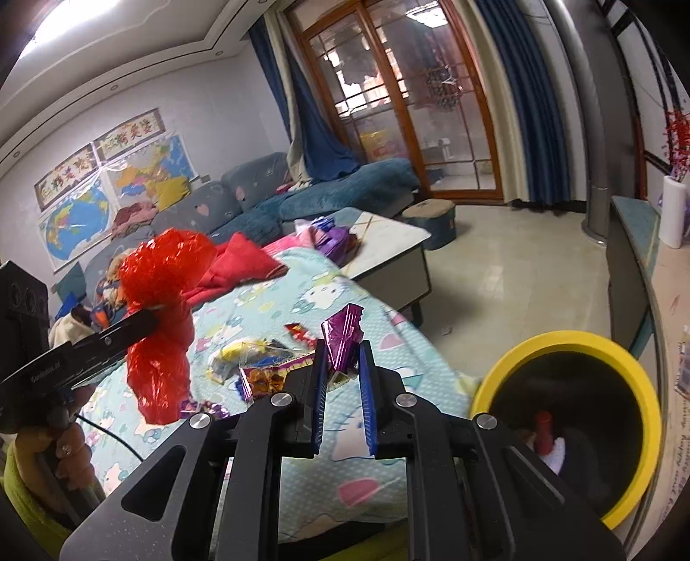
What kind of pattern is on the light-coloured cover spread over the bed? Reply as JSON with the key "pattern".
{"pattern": "cartoon characters"}

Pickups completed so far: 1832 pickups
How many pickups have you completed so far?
I have completed 1832 pickups so far.

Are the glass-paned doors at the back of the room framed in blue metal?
No, brown frames.

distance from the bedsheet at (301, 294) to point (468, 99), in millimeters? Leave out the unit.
2167

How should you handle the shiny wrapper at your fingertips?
Pinch it lightly but securely, since it is thin and crinkly and could slip or tear.

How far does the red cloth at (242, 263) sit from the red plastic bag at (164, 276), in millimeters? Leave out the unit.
481

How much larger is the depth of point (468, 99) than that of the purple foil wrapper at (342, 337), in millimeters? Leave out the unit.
1462

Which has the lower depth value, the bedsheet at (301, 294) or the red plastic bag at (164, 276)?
red plastic bag

